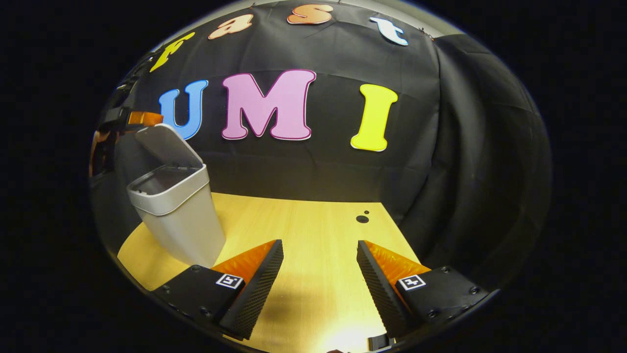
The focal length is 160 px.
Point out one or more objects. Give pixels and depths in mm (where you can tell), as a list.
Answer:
- wooden table [313,230]: 536 mm
- grey desktop bin [180,225]

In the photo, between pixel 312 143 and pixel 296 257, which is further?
pixel 312 143

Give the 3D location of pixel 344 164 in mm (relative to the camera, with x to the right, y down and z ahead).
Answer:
(112, -73, 602)

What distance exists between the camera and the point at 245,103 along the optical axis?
427mm

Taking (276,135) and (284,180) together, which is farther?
(284,180)

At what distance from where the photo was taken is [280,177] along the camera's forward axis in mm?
621

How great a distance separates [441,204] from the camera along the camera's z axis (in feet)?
1.878

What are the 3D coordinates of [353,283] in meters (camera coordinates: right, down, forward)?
(0.102, 0.311, 0.326)

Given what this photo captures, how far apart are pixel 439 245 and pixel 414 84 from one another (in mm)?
882

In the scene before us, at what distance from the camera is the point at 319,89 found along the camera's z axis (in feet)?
1.429

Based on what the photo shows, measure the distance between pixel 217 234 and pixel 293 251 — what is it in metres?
0.236

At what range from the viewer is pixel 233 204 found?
2.023ft

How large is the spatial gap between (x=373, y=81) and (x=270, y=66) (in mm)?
370

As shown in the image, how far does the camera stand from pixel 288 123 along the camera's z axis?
1.597 ft

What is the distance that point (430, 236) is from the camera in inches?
24.05

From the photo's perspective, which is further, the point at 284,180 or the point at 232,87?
the point at 284,180

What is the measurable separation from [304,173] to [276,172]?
4.40 inches

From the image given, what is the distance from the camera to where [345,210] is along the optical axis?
0.677 metres
